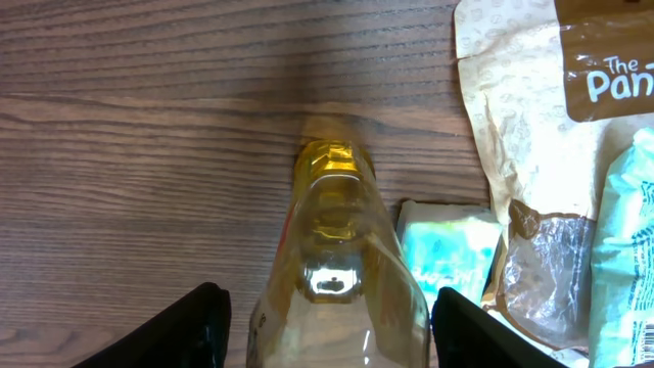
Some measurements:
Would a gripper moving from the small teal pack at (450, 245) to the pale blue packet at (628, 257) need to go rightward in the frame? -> yes
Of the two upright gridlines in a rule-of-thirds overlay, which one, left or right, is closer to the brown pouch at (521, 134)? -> right
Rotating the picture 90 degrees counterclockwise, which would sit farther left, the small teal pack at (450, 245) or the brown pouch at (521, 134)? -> the brown pouch
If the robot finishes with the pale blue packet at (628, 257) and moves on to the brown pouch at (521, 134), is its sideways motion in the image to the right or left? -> left
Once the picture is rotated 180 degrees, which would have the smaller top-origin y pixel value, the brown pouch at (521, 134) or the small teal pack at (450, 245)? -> the small teal pack
